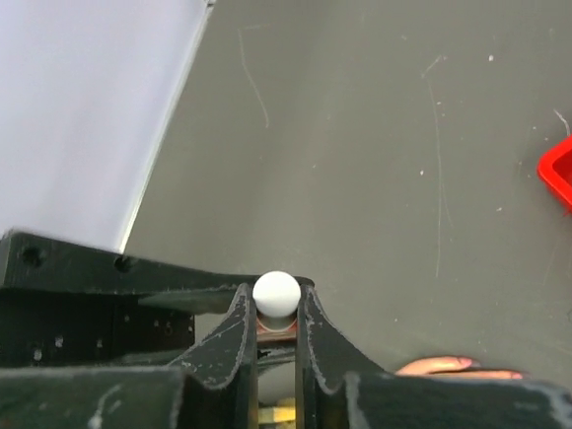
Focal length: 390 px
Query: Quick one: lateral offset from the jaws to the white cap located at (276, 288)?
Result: Left by 0.1 cm.
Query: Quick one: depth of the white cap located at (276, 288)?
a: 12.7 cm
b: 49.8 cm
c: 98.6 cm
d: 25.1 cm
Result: a
